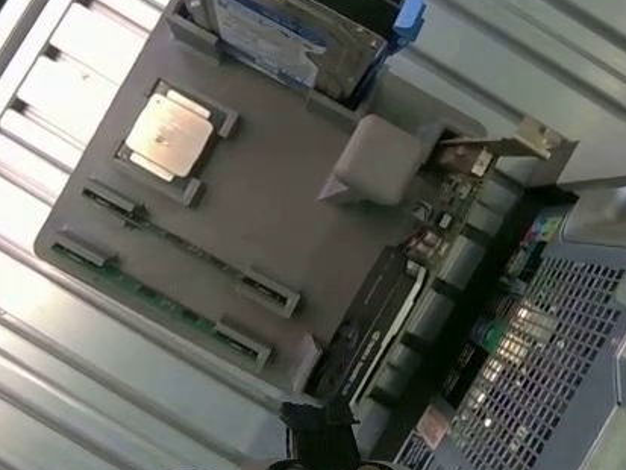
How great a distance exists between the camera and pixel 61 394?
1.224ft

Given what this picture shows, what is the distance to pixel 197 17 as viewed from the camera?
0.317 m

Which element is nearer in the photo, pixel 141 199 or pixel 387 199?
pixel 387 199

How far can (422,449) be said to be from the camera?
0.348m

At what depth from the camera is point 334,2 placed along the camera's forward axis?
0.222 metres

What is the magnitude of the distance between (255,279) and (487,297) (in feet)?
0.466

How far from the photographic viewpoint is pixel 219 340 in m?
0.350

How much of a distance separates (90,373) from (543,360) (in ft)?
0.869

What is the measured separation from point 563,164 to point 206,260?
0.214 m

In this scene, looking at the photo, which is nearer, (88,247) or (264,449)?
(88,247)

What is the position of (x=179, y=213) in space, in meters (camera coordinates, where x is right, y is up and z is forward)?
(-0.082, 0.014, 0.364)

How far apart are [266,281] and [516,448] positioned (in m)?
0.157

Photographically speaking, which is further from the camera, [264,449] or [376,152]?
[264,449]

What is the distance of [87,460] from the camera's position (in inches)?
14.78

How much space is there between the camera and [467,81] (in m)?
0.389

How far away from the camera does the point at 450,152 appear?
335mm

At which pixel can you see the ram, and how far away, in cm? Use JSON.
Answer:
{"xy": [165, 300], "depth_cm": 36.2}

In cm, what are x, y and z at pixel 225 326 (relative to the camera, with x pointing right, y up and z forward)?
(-5.2, -5.3, 35.0)
